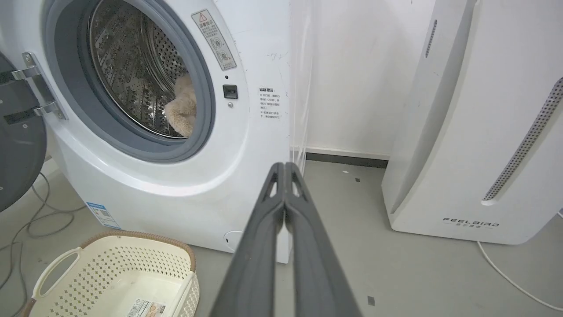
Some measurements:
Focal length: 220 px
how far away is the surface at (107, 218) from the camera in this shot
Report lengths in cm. Close to 64.0 cm.
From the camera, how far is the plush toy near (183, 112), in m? The camera is 0.519 m from the plush toy near (183, 112).
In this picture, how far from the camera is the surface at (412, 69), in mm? That's 695 mm.
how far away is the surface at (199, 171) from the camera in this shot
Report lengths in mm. Estimated at 463 mm.
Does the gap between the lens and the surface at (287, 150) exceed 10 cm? yes
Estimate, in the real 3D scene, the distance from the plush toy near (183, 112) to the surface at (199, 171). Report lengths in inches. Somewhere around 6.3 in.
